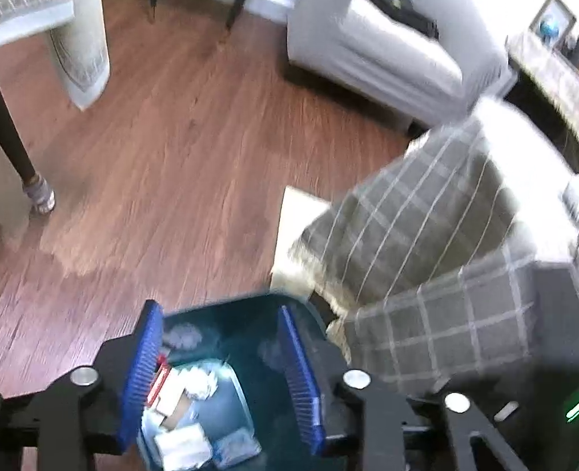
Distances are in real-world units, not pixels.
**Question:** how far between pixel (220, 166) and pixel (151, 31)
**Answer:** 685 mm

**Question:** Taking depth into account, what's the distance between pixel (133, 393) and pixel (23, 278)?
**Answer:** 603 mm

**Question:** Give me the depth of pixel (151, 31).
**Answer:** 1044 mm

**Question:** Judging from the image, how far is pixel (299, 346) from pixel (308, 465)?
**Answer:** 365 mm

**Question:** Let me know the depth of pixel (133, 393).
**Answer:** 77 mm

